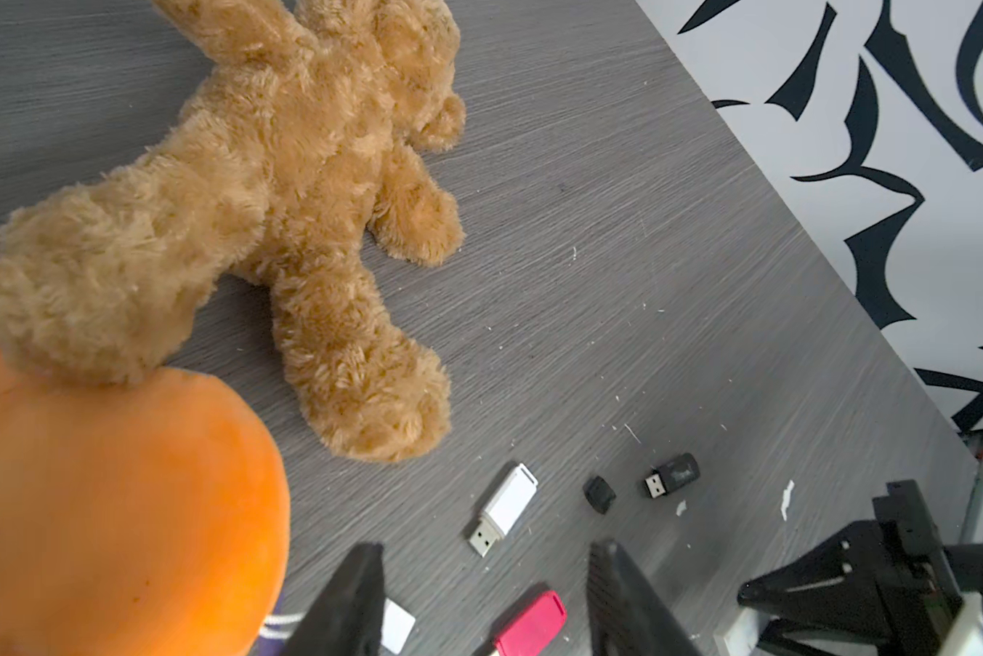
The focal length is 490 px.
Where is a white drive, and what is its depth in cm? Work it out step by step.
Pixel: (503, 508)
Opposite edges: (475, 550), (529, 469)
Size in the image = sqrt((529 - 475)^2 + (550 - 469)^2) = 97 px
Actual size: about 5.4 cm
Distance from the camera = focal length * actual size / size in the image = 490 * 5.4 / 97 = 27.3 cm
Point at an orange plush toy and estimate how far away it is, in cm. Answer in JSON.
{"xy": [17, 519], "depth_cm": 13.4}
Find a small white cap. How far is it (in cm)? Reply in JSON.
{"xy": [398, 625], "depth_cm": 24.0}
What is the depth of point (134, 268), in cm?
16.0
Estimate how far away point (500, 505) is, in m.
0.28
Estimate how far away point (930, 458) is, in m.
0.50
